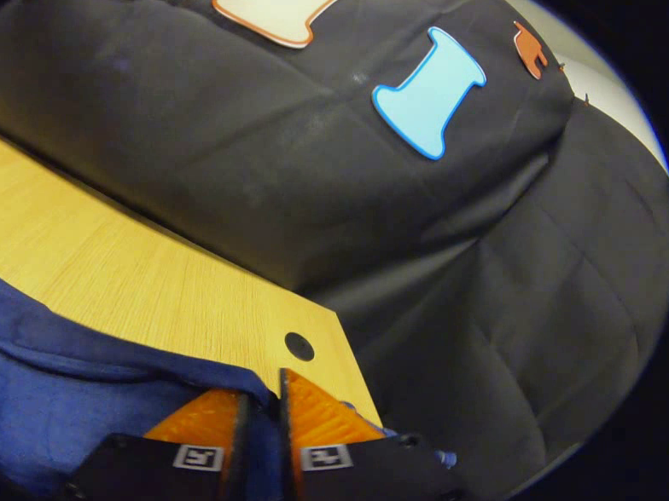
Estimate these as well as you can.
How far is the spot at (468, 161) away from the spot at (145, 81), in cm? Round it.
56 cm.
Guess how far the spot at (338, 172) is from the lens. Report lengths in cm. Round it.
38 cm.
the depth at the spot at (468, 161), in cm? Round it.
47 cm.
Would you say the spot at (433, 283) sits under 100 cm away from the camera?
Yes.
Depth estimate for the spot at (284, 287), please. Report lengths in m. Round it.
0.51 m.
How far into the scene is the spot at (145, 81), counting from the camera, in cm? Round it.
21 cm.
